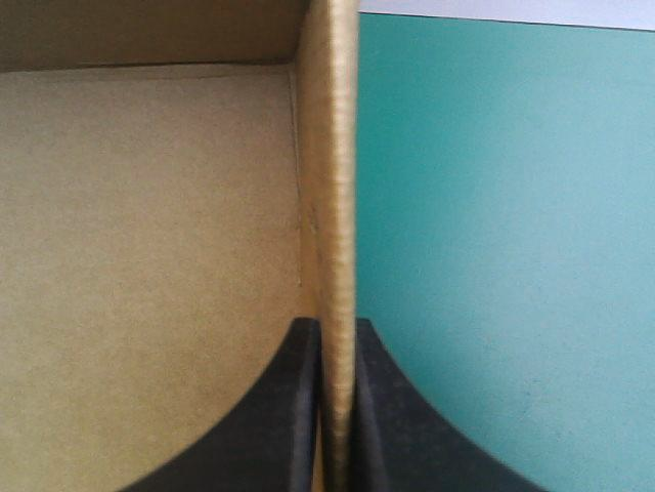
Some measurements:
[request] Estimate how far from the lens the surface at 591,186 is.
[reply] 15.0 inches.
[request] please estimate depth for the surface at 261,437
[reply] 2.8 inches.
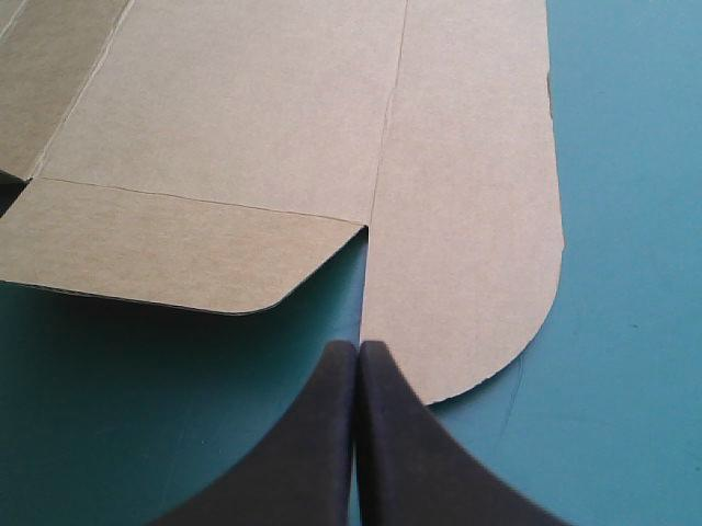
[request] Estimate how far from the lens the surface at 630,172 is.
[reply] 11.1 inches.
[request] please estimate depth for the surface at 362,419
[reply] 3.7 inches.
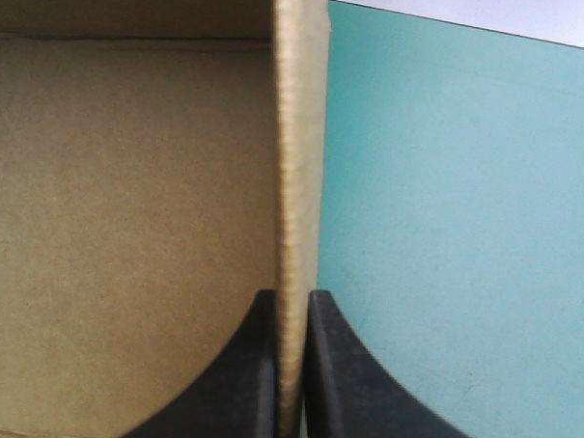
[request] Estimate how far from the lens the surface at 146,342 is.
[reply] 8.3 inches.
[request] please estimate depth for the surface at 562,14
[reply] 17.7 inches.
